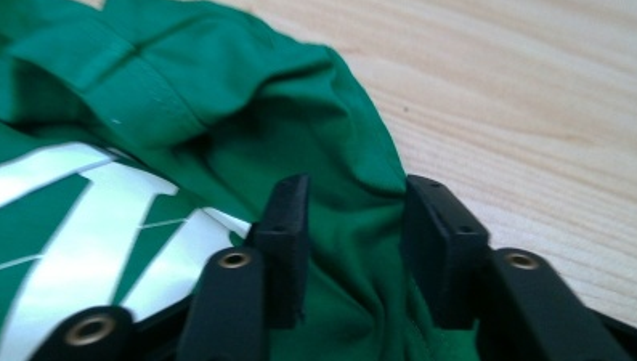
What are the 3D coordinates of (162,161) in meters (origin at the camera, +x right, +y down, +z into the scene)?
(-0.058, -0.007, 0.131)

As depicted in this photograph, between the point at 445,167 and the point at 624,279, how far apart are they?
0.074 metres

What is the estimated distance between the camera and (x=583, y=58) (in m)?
0.175

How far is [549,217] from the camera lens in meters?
0.133

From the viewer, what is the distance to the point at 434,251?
76 millimetres

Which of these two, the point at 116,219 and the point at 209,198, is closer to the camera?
the point at 116,219

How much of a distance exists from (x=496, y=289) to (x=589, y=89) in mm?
157

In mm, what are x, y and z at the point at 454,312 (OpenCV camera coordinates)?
(29, 28, 73)

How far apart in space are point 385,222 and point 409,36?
0.114 meters

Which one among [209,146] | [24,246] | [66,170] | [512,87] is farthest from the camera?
[512,87]

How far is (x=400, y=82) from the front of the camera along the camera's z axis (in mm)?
166

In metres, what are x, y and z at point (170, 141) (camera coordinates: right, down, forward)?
(-0.054, -0.014, 0.130)

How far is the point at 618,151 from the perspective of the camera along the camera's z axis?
14.7 cm

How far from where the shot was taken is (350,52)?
17.5 cm

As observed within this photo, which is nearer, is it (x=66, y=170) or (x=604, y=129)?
(x=66, y=170)

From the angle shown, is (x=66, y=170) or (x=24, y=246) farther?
(x=66, y=170)

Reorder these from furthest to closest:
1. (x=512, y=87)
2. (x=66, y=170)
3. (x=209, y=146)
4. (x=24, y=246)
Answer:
(x=512, y=87)
(x=209, y=146)
(x=66, y=170)
(x=24, y=246)

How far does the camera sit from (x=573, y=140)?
150 mm

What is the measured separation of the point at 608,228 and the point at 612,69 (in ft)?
0.302

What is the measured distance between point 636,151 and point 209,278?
7.16 inches

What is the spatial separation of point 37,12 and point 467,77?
187 mm

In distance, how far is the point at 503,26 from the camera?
18.6cm

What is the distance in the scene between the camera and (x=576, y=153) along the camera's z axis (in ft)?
0.483
